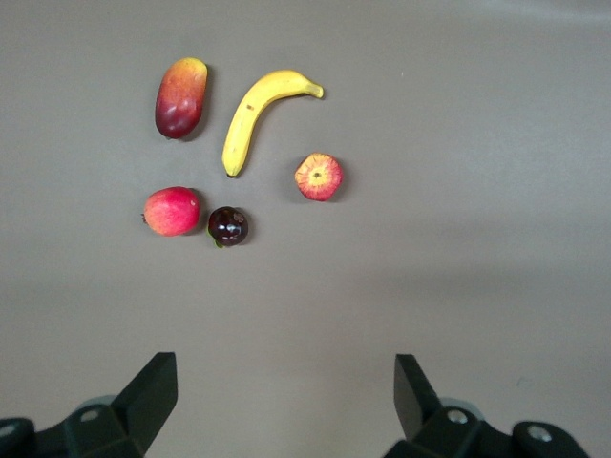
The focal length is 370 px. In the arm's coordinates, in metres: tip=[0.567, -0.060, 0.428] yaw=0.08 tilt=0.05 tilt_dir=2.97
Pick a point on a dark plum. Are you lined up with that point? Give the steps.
Dark plum: pixel (227, 224)
Where the gripper would land: (316, 251)
Error right in the picture ~ -0.129 m
Error up in the picture ~ 0.048 m
Picture right, in the arm's axes = (cos(yaw), sin(yaw)) = (cos(0.08), sin(0.08)) = (0.997, 0.080)
Picture up, in the arm's axes = (-sin(yaw), cos(yaw)) = (-0.080, 0.997)
Move = error right * picture right + error up * picture up = -0.129 * (0.997, 0.080) + 0.048 * (-0.080, 0.997) = (-0.132, 0.038) m
New position = tip + move = (0.567, -0.060) + (-0.132, 0.038) = (0.435, -0.022) m
Length of the move = sqrt((-0.132)**2 + 0.038**2) = 0.137 m
Lined up (within 0.02 m)? 0.137 >= 0.02, so no
